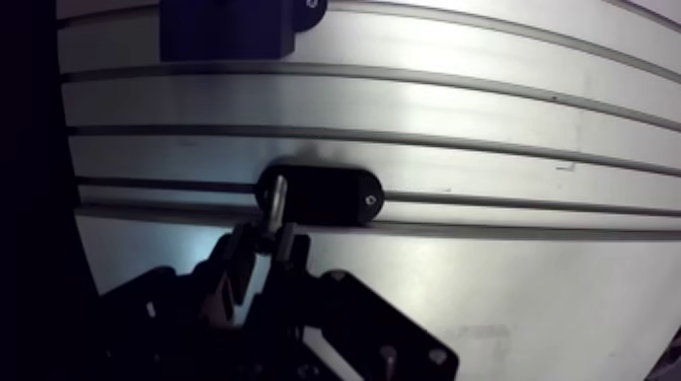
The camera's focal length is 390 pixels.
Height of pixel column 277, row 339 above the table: 0.223 metres
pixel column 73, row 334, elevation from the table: 0.223 metres
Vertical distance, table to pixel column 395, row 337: 0.216 metres
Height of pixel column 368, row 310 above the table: 0.204 metres
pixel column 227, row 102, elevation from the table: 0.000 metres
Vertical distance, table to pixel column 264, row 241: 0.144 metres
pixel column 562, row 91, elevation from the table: 0.000 metres
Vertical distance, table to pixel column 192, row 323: 0.218 metres
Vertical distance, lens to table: 0.293 metres
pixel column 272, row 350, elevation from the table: 0.227 metres
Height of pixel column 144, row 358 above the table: 0.234 metres
